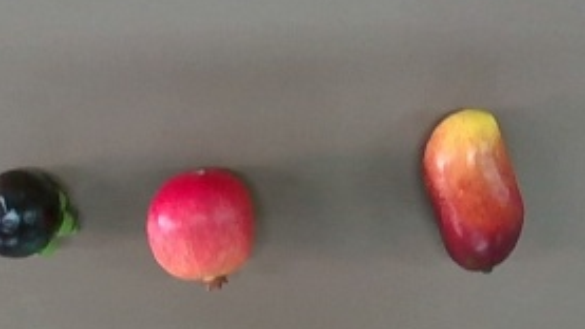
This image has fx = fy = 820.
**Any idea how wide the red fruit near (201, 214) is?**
around 7.3 centimeters

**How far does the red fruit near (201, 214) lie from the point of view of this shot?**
around 55.4 centimeters

